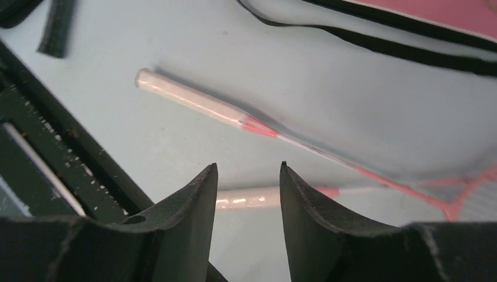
Is there more horizontal room between the black strap at (473,64) and the right edge of the photo than between it and the left edge?
no

Turned upside down by a half turn, would the image show the black strap at (473,64) in its right half?
no

